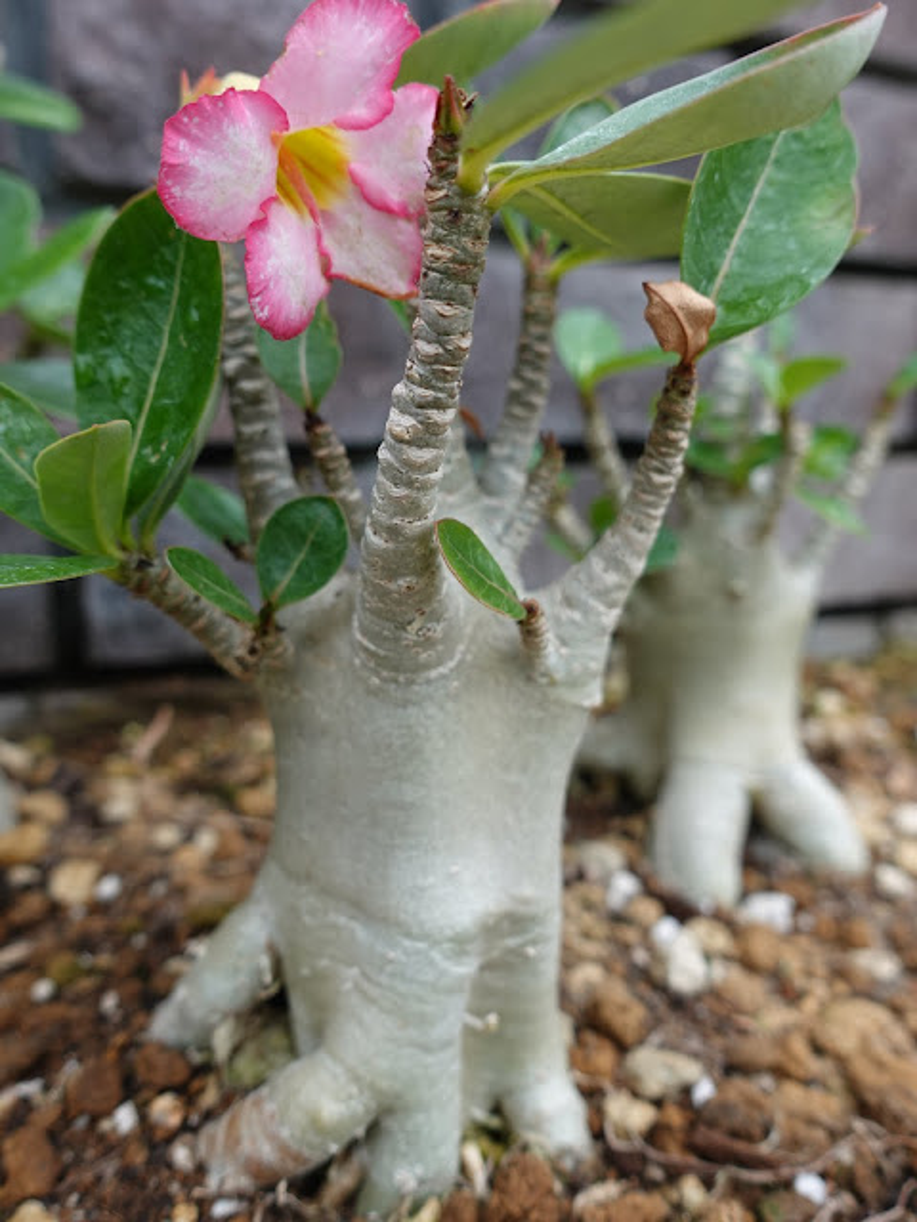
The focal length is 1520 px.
**I'm checking: the thick pale trunk at (400, 917) further than 10 cm from the camera? Format: JSON**
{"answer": true}

**The point at (484, 1045) and the pink petal at (220, 163): which is further from the camera? Format: JSON**
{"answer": "point at (484, 1045)"}

**Estimate, in the real 3D scene, the distance from the thick pale trunk at (400, 917) to the tree-like stem at (425, 436). (in centimeters) Format: JSON**
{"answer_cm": 10.4}

